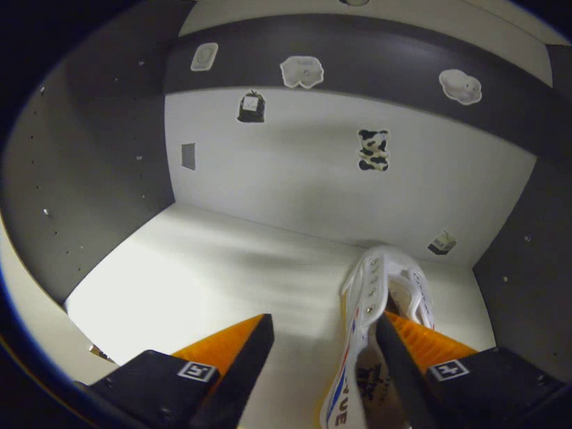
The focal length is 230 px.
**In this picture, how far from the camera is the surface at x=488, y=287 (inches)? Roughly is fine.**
It's 7 in away.

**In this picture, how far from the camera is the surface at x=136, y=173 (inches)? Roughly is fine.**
It's 10 in away.

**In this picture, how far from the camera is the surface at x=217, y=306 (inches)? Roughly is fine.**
It's 8 in away.

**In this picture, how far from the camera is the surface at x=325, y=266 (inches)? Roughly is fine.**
It's 10 in away.

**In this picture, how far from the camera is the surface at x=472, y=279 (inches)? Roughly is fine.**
It's 9 in away.

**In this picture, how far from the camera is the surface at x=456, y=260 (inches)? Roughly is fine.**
It's 10 in away.

